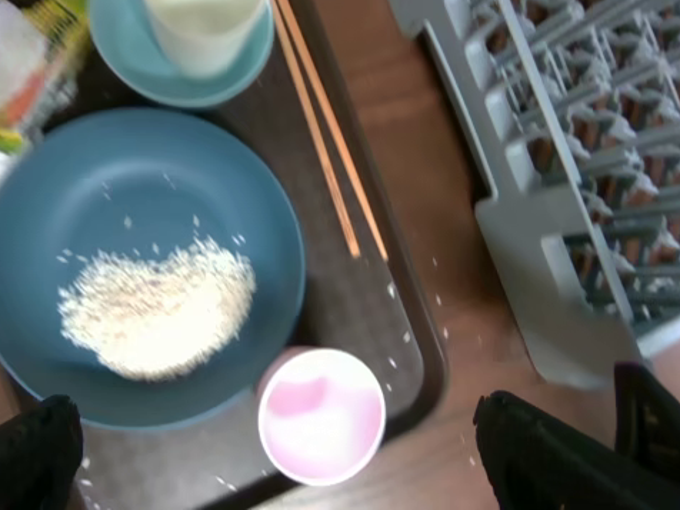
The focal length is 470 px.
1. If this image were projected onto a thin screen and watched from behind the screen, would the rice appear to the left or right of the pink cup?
right
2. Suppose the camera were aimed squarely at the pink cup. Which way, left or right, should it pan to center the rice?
left
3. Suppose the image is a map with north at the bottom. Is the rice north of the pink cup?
no
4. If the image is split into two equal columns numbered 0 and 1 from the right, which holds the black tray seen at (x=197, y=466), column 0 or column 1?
column 1
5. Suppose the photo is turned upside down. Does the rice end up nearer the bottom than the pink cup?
yes
